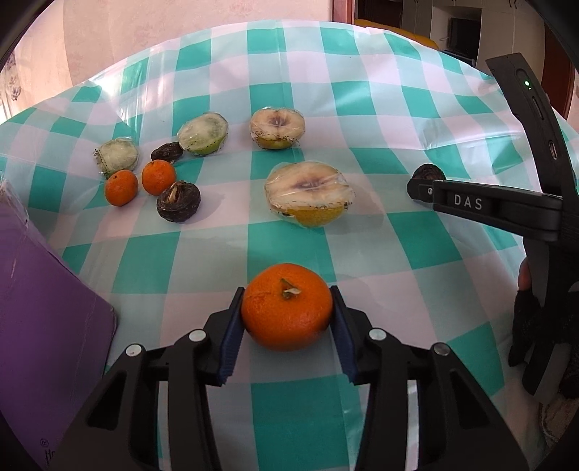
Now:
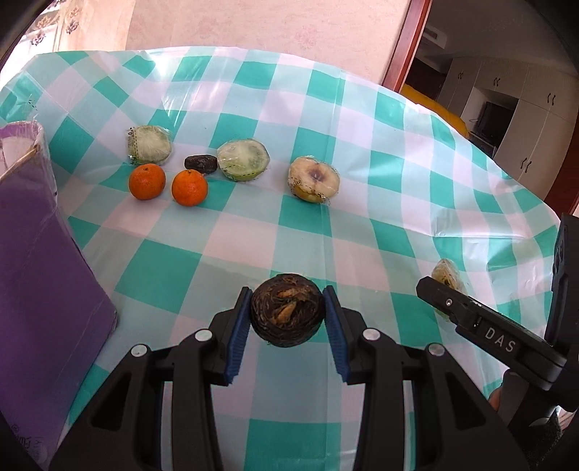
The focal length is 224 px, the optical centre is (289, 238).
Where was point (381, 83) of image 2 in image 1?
[331, 24]
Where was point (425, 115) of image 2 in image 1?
[378, 35]
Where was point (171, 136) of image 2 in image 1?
[135, 140]
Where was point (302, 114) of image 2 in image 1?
[250, 73]
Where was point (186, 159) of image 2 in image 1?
[152, 154]
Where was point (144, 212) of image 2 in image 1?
[125, 215]
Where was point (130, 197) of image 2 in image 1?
[111, 208]
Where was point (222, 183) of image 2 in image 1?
[191, 162]
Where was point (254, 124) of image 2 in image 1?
[207, 99]
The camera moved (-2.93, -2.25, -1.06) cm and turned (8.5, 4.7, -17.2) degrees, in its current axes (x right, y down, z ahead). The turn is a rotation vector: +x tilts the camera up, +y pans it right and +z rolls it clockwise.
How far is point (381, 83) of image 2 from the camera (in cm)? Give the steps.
In image 1: (331, 24)
Lens distortion: too large to triangulate
Estimated depth ~ 53.8 cm
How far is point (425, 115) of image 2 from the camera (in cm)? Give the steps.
In image 1: (378, 35)
Lens distortion: too large to triangulate
Estimated depth ~ 29.6 cm
